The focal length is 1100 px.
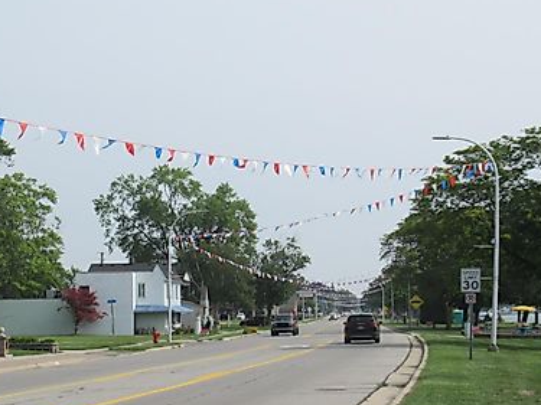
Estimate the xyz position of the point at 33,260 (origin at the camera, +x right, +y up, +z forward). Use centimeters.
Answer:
(-1702, -416, 7914)

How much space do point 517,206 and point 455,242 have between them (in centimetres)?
398

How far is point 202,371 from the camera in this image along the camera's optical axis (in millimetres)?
32977

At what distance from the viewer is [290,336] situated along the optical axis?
242 feet

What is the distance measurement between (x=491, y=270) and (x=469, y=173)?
22274 millimetres

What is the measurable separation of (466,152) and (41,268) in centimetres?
3516

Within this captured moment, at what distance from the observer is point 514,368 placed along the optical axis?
31.9m

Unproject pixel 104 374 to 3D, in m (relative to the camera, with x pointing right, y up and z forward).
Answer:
(-4.99, -5.16, 32.90)

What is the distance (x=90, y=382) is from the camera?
28.7m

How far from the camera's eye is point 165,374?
105 ft

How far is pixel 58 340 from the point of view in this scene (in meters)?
63.6

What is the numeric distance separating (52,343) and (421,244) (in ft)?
102

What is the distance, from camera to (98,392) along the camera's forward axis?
81.6 feet

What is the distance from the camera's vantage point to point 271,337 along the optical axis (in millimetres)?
71538

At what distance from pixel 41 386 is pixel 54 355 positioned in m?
18.9

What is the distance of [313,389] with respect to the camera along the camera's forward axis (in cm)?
2472

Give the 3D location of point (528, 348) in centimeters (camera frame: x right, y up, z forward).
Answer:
(1207, -681, 5131)
